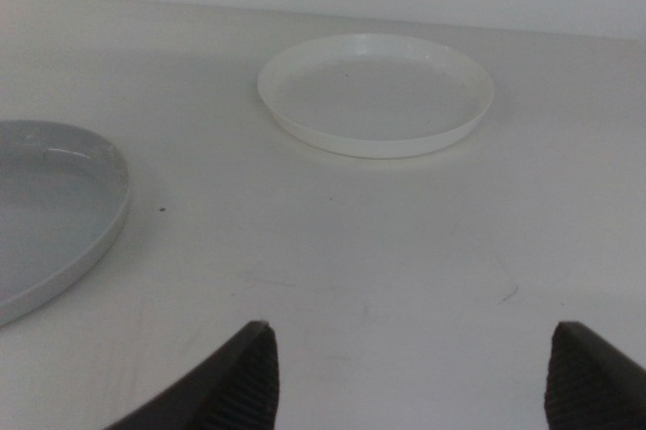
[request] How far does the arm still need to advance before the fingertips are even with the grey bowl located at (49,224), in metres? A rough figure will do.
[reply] 0.20
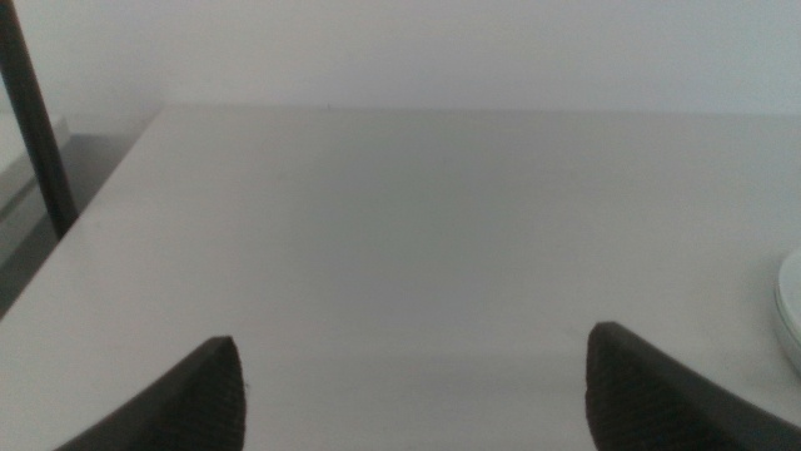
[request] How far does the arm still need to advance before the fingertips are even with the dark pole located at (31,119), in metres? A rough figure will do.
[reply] 0.31
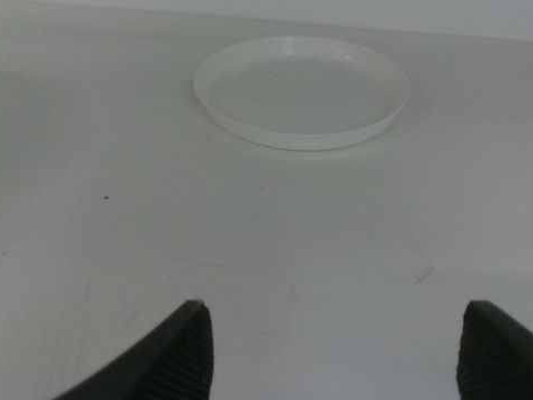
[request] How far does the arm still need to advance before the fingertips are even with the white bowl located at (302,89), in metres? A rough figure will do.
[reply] 0.37
